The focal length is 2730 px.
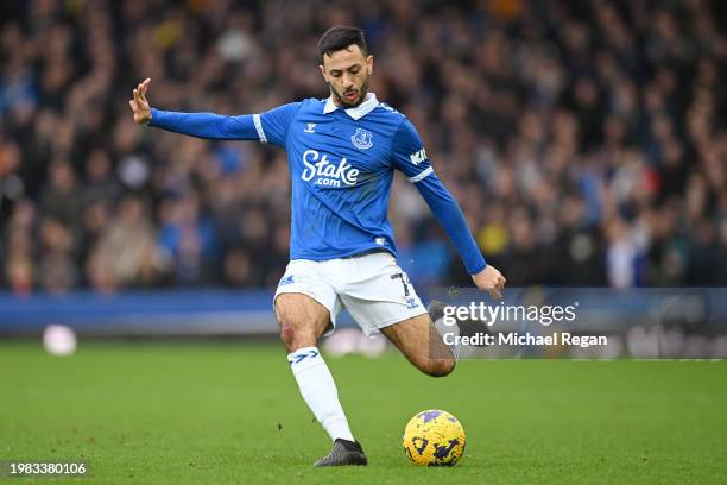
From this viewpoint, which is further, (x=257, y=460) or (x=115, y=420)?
(x=115, y=420)

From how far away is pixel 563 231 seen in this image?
39.8 m

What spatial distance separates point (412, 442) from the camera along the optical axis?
17.1m

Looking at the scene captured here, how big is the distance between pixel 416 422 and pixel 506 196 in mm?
24856

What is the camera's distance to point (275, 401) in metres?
28.2

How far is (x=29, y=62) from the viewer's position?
48500 mm

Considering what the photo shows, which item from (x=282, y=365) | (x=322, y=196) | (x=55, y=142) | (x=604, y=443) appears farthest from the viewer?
(x=55, y=142)

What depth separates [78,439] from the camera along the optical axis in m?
20.8

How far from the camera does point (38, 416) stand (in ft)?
80.4

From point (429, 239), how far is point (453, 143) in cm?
309

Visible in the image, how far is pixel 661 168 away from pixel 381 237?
26253 millimetres

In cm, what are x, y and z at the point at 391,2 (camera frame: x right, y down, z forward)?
(51, -436, 4981)

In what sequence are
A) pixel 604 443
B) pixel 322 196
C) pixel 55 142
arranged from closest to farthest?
1. pixel 322 196
2. pixel 604 443
3. pixel 55 142

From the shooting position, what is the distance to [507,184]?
42031 millimetres

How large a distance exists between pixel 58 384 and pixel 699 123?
50.0 feet

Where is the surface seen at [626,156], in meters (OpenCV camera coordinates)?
(4.09, -1.34, 42.50)

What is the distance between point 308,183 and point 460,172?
26.5 meters

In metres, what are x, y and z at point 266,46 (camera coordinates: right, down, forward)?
(-1.76, -3.55, 49.66)

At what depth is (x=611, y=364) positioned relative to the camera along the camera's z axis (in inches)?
1531

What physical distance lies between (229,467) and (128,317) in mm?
26549

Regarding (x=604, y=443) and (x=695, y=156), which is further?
(x=695, y=156)

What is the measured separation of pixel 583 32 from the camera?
47687 mm
